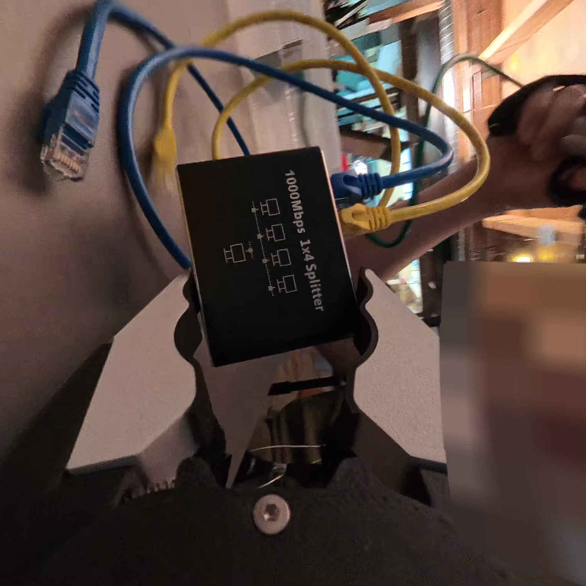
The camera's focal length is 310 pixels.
**please estimate depth for the spot at pixel <250, 267>
I need it in cm. No need to be exact. Number only.**
12

**What's the camera's distance to the spot at pixel <103, 101>? I need it in cm. No need to be exact. Number only.**
14

**From the camera, how far is the spot at pixel <247, 335>? I need it in cm. No need to be exact. Number only.**
12

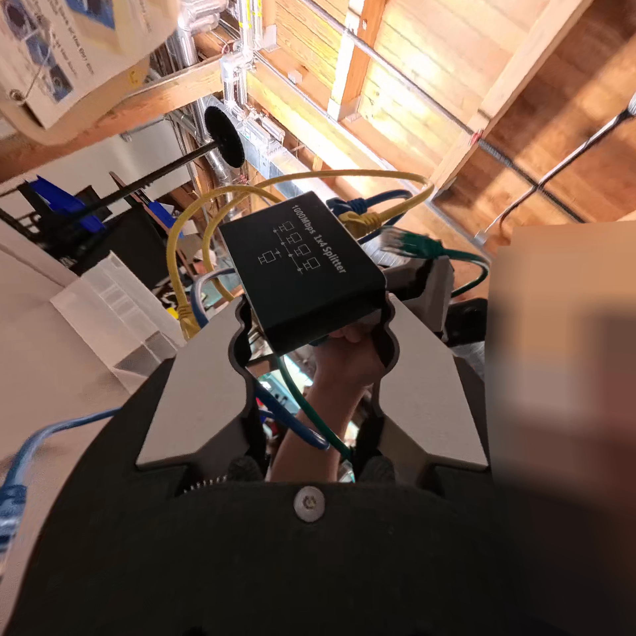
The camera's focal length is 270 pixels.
**please estimate depth for the spot at pixel <589, 180>
I need it in cm. No need to be exact. Number only.**
193

**What's the camera's distance to the spot at pixel <534, 160>? I need it in cm. No need to be exact. Number only.**
206

**From the camera, how far is the spot at pixel <342, 289>? I need it in cm. No need to be exact. Number only.**
12

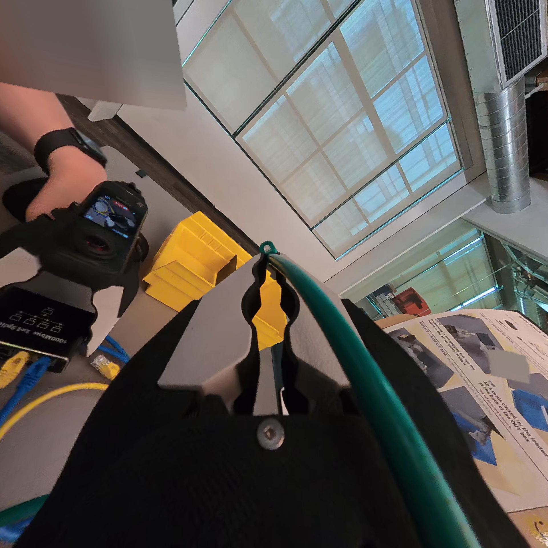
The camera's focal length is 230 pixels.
**please estimate depth for the spot at pixel <171, 368>
I need it in cm. No need to be exact. Number only.**
7

**What's the camera's distance to the spot at pixel <246, 170>? I need it in cm. No need to be exact. Number only.**
271

**From the camera, how far is the spot at pixel <304, 346>? I need it in cm. No need to be exact. Number only.**
8

